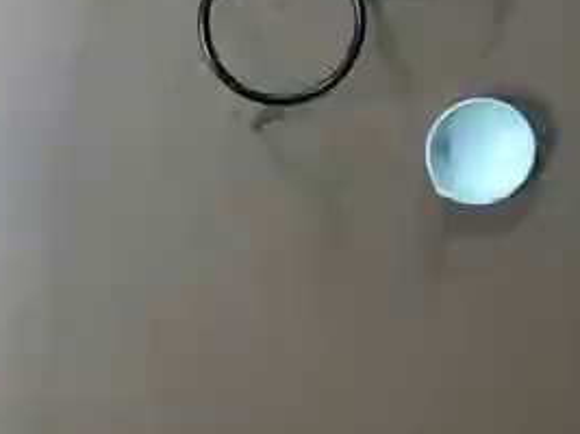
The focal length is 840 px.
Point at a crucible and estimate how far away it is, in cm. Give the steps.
Pixel: (481, 146)
Opposite edges: (424, 151), (537, 151)
Size in pixels = 537 - 424 = 113 px
Actual size ~ 6.7 cm
Depth = focal length * actual size / size in pixels = 840 * 6.7 / 113 = 49.8 cm
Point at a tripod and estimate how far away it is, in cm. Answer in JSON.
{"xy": [283, 24], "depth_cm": 53.2}
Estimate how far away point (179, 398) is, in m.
0.580
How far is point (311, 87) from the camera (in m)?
0.537
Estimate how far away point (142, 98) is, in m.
0.545
